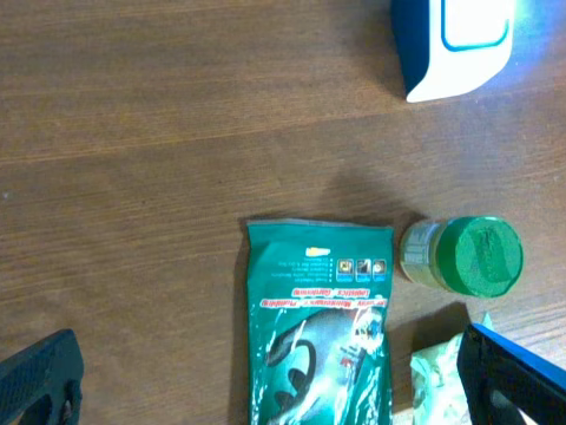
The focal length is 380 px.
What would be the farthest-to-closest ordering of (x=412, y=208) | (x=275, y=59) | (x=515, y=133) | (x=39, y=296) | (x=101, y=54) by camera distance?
(x=515, y=133) > (x=412, y=208) > (x=275, y=59) > (x=101, y=54) > (x=39, y=296)

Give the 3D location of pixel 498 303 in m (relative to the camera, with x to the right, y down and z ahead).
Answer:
(0.229, 0.097, 0.410)

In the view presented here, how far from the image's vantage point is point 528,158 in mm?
434

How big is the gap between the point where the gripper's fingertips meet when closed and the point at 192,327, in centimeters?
25.2

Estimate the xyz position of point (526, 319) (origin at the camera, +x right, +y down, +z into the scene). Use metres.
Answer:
(0.264, 0.116, 0.418)

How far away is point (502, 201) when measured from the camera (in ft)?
1.380

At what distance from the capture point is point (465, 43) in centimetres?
33.7

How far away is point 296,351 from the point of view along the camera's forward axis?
33.4 centimetres

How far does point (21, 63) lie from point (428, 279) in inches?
15.35

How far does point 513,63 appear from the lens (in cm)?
43.8

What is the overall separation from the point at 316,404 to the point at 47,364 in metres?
0.300

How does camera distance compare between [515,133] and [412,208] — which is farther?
[515,133]

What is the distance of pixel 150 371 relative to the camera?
0.316 m

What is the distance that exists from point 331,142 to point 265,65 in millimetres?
96

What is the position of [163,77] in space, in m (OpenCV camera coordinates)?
(-0.106, -0.119, 0.335)

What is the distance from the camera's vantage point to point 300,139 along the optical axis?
36.4cm

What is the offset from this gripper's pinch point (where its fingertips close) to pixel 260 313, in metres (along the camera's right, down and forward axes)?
(-0.017, 0.053, 0.235)

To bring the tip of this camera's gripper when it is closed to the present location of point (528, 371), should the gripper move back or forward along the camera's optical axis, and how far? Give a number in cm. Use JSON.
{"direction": "back", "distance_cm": 2.1}

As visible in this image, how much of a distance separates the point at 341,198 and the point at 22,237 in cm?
27.6

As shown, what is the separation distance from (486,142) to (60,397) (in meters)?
0.448

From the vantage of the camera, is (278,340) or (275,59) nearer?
(278,340)

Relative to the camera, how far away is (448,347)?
1.190 ft

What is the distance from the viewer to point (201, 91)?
34.3 centimetres

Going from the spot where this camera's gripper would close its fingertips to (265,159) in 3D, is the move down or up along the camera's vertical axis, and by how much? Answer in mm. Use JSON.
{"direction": "up", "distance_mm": 82}

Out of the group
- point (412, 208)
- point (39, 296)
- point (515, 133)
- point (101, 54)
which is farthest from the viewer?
point (515, 133)

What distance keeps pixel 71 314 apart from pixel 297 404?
0.204m

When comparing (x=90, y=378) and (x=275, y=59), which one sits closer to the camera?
(x=90, y=378)
